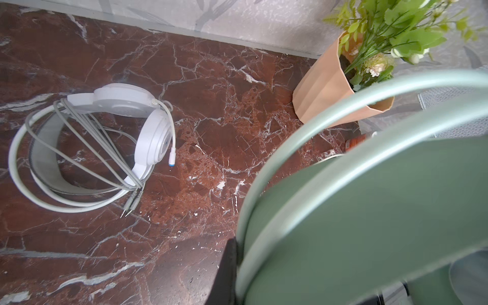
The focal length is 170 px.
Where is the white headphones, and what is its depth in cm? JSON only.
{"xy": [124, 100], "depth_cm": 26.5}
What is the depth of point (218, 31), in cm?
49.3
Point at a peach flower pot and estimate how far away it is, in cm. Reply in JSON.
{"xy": [324, 87], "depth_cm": 40.3}
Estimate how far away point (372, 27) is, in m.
0.35
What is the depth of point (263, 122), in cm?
47.7
